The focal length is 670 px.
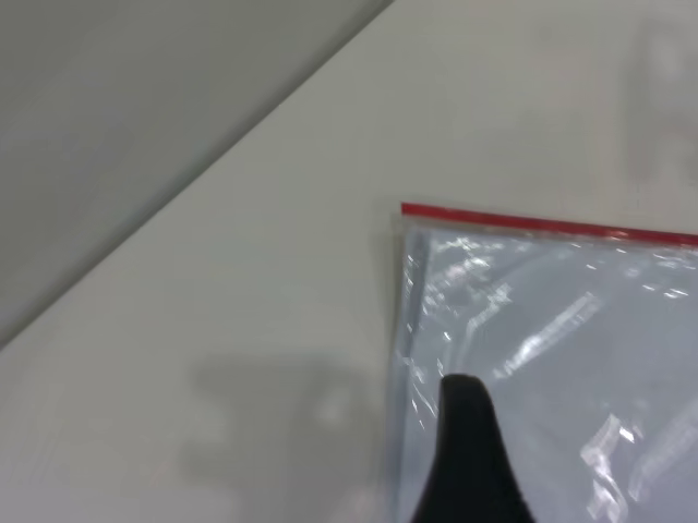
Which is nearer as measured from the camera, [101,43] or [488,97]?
[101,43]

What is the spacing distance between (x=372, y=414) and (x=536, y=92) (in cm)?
29.4

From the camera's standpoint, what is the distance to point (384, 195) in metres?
0.526

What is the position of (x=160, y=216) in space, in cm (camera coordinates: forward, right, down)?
(51.6, -15.0, -4.1)

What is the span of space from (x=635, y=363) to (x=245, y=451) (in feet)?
0.976

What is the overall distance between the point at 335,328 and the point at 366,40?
0.239m

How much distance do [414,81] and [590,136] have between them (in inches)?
5.92

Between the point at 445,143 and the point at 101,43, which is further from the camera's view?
the point at 445,143

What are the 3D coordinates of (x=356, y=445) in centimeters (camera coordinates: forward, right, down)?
(49.0, 0.0, 12.9)

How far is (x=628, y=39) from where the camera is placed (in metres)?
0.568

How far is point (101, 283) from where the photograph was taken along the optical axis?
50.0 cm

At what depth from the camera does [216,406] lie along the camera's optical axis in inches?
19.20

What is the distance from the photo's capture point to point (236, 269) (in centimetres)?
50.7

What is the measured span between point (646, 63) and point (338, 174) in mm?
278

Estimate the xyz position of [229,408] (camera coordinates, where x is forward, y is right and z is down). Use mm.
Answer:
(488, -92, 101)

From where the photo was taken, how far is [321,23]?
1.745 ft

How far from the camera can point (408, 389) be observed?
49.7 cm

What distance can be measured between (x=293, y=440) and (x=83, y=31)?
30.0 centimetres

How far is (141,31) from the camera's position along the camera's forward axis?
39.4 cm

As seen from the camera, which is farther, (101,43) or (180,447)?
(180,447)

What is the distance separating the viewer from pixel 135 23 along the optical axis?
387 mm
